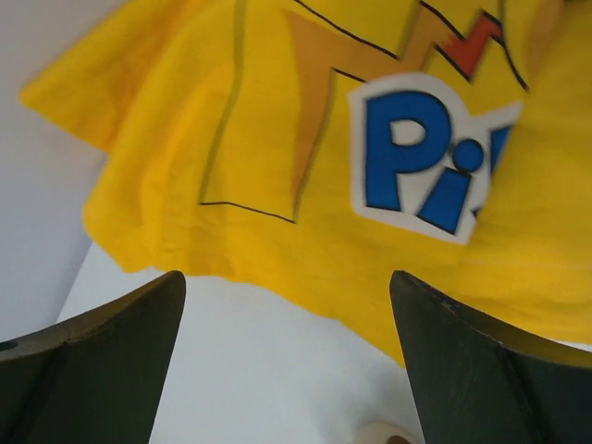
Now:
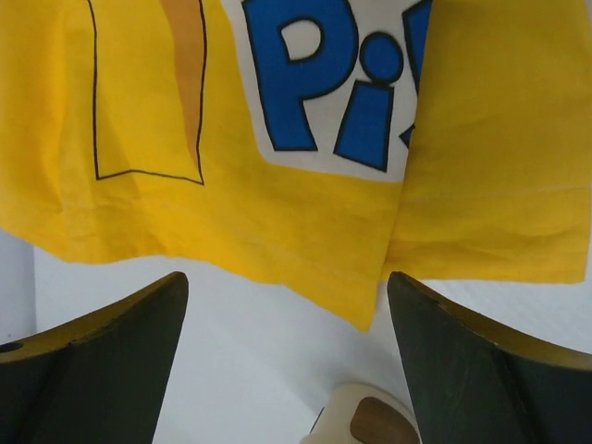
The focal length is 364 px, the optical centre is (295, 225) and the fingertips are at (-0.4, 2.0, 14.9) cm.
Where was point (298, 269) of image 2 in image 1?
[359, 306]
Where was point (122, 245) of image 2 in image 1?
[200, 262]
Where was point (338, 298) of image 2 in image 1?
[389, 335]
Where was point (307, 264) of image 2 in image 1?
[369, 301]
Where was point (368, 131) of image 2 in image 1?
[446, 204]
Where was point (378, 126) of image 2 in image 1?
[455, 201]
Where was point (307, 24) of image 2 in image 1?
[413, 123]
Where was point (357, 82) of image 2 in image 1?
[445, 168]
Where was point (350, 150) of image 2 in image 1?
[428, 215]
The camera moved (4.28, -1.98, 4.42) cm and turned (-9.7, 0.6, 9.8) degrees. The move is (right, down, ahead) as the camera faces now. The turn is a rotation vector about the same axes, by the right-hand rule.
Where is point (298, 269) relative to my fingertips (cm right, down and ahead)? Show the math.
Match in image 1: (359, 306)
Lens distortion: small
With the camera's turn undone = (359, 306) rotated by (9.7, -0.6, -9.8) degrees = (361, 232)
Parallax in x = 361 - 298 = 63 px
Pixels from centre = 361 - 295 = 66 px
Depth = (focal length * move right - pixels from centre * move ahead) / parallax = (364 * 4.28 - 66 * 4.42) / 63 = (1557.92 - 291.72) / 63 = 1266.2 / 63 = 20.1 cm
Right of the camera = (x - centre x) * depth / focal length = (298 - 295) * 20.1 / 364 = 0.2 cm
Down from the camera = (y - centre y) * depth / focal length = (269 - 225) * 20.1 / 364 = 2.4 cm
From the fingertips = (right, down, depth) - fingertips = (0.2, 2.4, 20.1) - (-0.4, 2.0, 14.9) = (0.6, 0.4, 5.2) cm
Would the fingertips close on that exact spot? no
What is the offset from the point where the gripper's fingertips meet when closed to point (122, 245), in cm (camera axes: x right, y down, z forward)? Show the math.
Match in image 1: (200, 262)
Lens distortion: small
With the camera's turn undone = (200, 262) rotated by (9.7, -0.6, -9.8) degrees = (199, 216)
Parallax in x = 199 - 122 = 77 px
Pixels from centre = 199 - 295 = -96 px
Depth = (focal length * move right - pixels from centre * move ahead) / parallax = (364 * 4.28 - (-96) * 4.42) / 77 = (1557.92 - (-424.32)) / 77 = 1982.24 / 77 = 25.7 cm
Right of the camera ≈ -12.4 cm
Down from the camera ≈ 1.5 cm
From the fingertips = (right, down, depth) - fingertips = (-12.4, 1.5, 25.7) - (-0.4, 2.0, 14.9) = (-12.0, -0.5, 10.8) cm
Would the fingertips close on that exact spot? no
